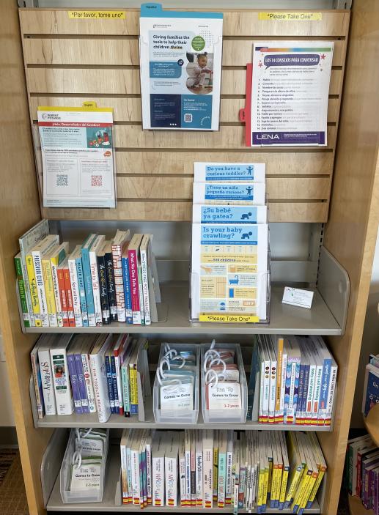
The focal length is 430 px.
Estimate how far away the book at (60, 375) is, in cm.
156.4
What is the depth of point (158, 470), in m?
1.65
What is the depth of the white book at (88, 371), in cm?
157.3
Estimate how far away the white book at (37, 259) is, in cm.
143.8
